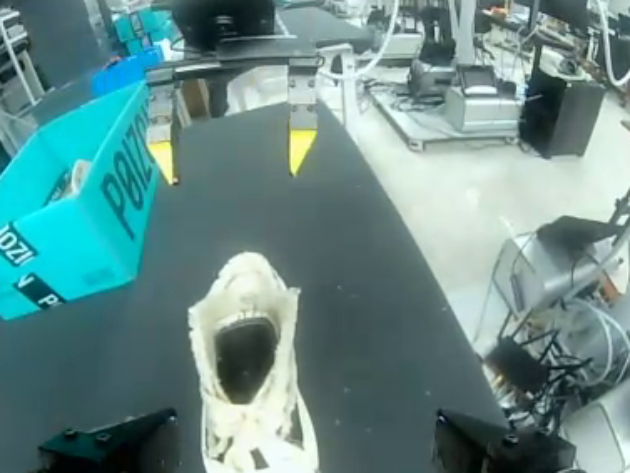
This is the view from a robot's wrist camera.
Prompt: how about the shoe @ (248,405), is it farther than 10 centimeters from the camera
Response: Yes

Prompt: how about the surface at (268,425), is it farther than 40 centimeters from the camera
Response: No

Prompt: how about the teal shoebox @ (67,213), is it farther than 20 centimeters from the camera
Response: Yes

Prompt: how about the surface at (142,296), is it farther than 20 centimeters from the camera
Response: Yes

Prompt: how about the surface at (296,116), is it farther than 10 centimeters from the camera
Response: Yes

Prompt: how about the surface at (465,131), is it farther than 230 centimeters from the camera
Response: No

